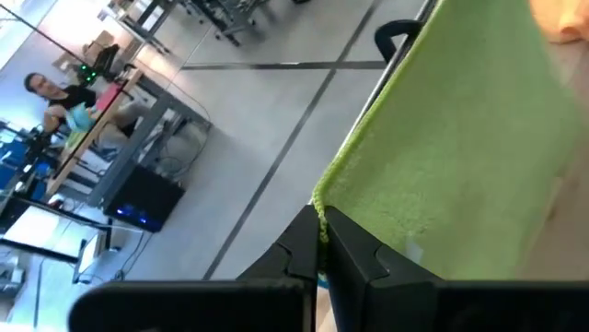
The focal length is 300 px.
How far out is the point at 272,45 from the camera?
307.9 centimetres

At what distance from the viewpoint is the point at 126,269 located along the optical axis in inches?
105.49

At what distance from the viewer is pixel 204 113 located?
328.8 centimetres

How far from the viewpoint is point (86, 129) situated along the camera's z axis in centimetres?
231.1

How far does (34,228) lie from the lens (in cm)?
289.7

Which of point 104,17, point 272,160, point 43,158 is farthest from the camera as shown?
point 104,17

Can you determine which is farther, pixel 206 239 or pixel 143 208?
pixel 143 208

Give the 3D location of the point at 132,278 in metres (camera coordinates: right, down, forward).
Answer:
(-1.418, 0.954, 2.558)

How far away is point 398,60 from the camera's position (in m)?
0.563

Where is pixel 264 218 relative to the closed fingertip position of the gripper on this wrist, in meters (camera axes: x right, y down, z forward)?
(-0.217, 0.299, 1.814)

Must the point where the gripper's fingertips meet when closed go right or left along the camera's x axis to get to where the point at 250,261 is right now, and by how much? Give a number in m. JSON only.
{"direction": "left", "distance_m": 0.290}

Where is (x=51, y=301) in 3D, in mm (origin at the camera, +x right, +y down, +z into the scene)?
(-2538, 1367, 3046)

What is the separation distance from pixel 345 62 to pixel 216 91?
1745 millimetres

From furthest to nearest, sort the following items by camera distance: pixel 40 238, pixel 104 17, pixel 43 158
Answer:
pixel 104 17
pixel 40 238
pixel 43 158

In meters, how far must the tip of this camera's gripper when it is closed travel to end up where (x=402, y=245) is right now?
0.053

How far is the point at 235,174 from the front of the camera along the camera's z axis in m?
2.364

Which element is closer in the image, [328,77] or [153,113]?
[328,77]

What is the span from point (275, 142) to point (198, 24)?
9.774ft

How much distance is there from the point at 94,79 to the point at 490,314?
10.985 feet

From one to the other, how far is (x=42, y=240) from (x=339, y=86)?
10.590ft

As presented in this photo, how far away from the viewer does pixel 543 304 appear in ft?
0.116

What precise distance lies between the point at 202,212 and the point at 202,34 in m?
2.966

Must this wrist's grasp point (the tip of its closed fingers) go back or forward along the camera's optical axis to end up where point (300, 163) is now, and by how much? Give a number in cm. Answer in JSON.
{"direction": "forward", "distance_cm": 185.2}

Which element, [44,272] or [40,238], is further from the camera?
[44,272]

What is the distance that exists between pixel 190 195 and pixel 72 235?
5.205 feet

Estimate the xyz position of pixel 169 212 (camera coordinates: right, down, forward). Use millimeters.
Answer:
(-1130, 391, 2645)

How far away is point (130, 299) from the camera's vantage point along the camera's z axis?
34 millimetres
